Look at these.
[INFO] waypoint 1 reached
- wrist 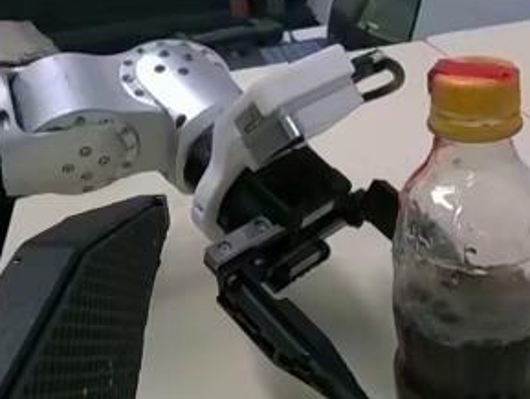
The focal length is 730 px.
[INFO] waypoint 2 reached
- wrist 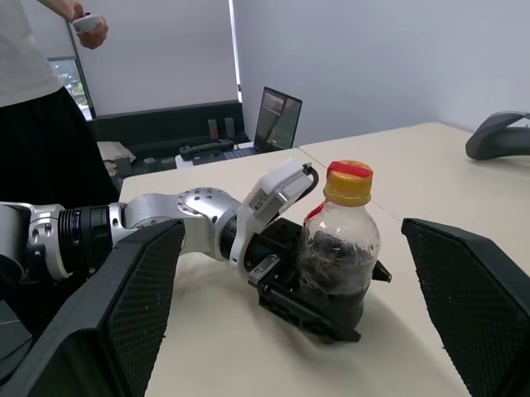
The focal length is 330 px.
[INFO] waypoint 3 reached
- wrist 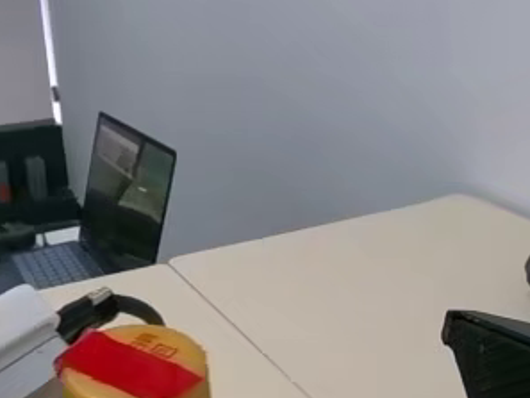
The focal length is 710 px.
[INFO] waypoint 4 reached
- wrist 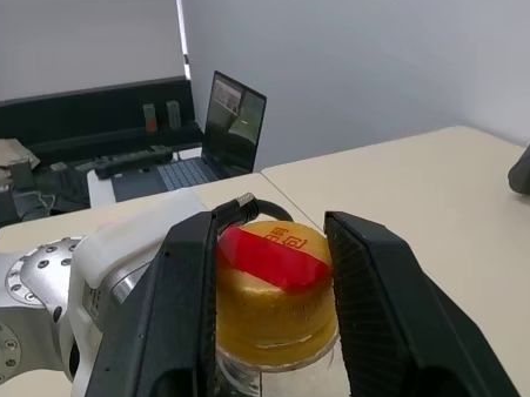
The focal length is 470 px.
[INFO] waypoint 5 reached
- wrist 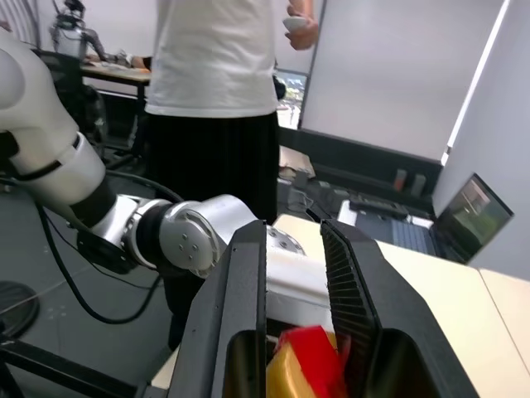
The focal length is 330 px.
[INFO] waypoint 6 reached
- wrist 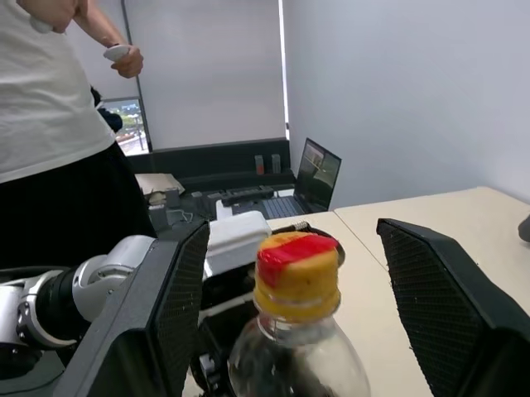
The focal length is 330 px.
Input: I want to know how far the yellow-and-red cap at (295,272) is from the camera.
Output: 3.7in.
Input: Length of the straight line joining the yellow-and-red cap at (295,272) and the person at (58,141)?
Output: 32.2in.
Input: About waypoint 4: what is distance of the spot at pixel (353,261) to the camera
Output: 3.2in.
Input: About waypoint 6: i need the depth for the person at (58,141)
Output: 29.0in.
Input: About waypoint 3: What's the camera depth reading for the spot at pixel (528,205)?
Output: 31.5in.
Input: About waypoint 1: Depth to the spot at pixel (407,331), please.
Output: 10.8in.
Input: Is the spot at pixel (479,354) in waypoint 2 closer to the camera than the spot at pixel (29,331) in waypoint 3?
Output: Yep.
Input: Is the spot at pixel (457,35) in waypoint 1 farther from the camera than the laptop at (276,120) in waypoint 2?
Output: Nope.
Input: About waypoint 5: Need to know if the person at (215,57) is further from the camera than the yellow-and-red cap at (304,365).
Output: Yep.
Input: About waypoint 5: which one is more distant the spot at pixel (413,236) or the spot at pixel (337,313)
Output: The spot at pixel (413,236).
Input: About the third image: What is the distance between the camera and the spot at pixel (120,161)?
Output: 37.1in.
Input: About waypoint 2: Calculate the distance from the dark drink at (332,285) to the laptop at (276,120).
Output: 30.4in.
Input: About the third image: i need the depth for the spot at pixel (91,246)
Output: 38.9in.
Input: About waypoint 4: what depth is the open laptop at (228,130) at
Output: 36.7in.
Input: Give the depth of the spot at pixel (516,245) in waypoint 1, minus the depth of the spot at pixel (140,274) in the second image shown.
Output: 6.7in.
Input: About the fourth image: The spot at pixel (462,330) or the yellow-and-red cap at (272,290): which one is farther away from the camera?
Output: The yellow-and-red cap at (272,290).
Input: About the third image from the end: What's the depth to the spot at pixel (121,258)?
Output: 5.3in.
